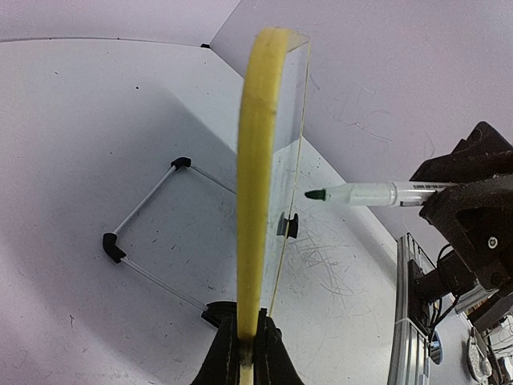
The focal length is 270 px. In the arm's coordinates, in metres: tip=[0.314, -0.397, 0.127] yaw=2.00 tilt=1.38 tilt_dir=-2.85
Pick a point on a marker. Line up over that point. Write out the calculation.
Marker: pixel (393, 194)
Spot straight below the gripper: (150, 368)
Gap right in the picture ≈ 0.024 m
Gap up in the picture ≈ 0.034 m
Picture right, in the arm's axes = (cos(yaw), sin(yaw)) = (cos(2.00), sin(2.00)) = (-0.416, 0.909)
Picture up, in the arm's axes = (-sin(yaw), cos(yaw)) = (-0.909, -0.416)
Move = gap right × picture right + gap up × picture up = 0.024 × (-0.416, 0.909) + 0.034 × (-0.909, -0.416) = (-0.041, 0.008) m
Goal = tip + move = (0.314, -0.397) + (-0.041, 0.008) = (0.273, -0.389) m
Distance to move = √((-0.041)² + 0.008²) = 0.042 m
Lined up already (within 0.02 m)? 0.042 ≥ 0.02, so no
